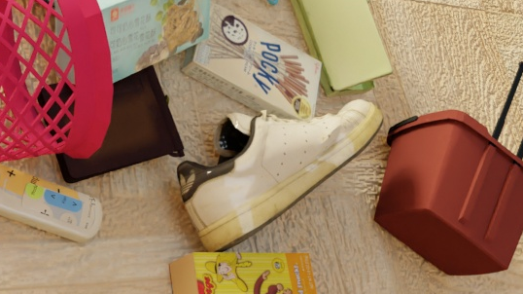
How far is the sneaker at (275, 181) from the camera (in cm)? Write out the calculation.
Opposite edges: (200, 242), (377, 105)
Physical size across the view ≈ 21.3 cm
Apparent size = sqrt((377 - 200)^2 + (242 - 105)^2) = 224 px
Focal length ≈ 890 px
Depth = focal length * physical size / apparent size = 890 * 21.3 / 224 = 84.6 cm
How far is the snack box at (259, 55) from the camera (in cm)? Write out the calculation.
Opposite edges: (190, 48), (315, 114)
Physical size across the view ≈ 14.5 cm
Apparent size = sqrt((315 - 190)^2 + (114 - 48)^2) = 141 px
Depth = focal length * physical size / apparent size = 890 * 14.5 / 141 = 91.5 cm
